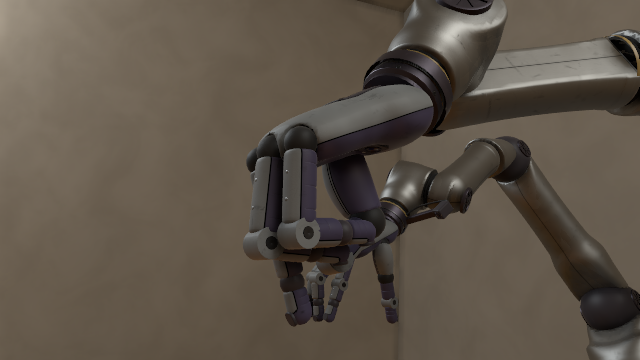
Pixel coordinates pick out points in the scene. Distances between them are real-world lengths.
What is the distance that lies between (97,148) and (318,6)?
1683 millimetres

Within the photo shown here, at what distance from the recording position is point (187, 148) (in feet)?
8.681

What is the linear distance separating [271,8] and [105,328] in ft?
6.994

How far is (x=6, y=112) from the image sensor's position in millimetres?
2400

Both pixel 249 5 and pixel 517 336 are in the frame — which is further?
pixel 249 5

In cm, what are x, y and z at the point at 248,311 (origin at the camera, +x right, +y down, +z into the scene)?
(-39.5, 72.7, 255.1)

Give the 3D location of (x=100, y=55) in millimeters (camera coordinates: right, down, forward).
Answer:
(-1242, -704, 2611)

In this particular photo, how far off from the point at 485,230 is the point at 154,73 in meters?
2.002

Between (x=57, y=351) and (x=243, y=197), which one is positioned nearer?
(x=57, y=351)

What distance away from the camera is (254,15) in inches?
116.73

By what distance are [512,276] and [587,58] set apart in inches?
65.72

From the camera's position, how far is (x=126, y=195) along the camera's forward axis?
2.490 m

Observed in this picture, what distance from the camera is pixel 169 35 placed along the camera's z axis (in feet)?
9.060

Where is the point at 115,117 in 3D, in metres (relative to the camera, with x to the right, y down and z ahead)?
(-1.135, -0.347, 2.562)

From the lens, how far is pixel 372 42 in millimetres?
3199

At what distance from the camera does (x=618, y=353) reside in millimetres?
856

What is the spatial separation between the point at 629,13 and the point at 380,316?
1.966 m

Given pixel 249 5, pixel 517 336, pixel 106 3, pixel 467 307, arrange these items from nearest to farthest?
pixel 517 336
pixel 467 307
pixel 106 3
pixel 249 5

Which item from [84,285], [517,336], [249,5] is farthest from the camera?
[249,5]

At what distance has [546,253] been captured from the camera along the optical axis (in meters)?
1.766

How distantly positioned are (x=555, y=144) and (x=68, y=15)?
259.5 centimetres

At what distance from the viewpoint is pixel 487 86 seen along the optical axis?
0.408 meters

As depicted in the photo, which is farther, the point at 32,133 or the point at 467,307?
the point at 32,133
